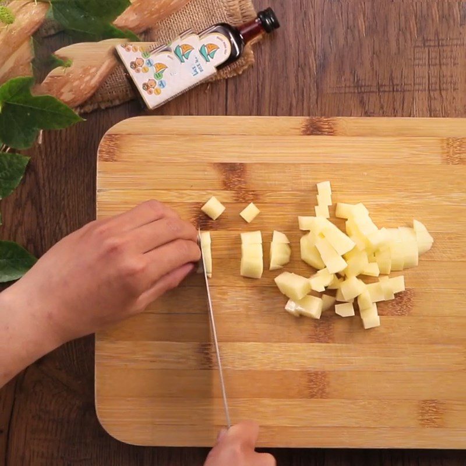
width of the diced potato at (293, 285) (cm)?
Best guess: 1.9 centimetres.
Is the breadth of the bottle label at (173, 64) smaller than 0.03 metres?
Nope.
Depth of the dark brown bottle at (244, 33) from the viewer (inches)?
That's 26.1 inches.
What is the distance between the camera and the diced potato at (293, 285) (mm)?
It's roughly 625 millimetres from the lens.
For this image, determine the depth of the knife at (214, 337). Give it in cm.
Looks like 62.5 centimetres.
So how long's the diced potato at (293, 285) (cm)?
It comes to about 2.8 centimetres.
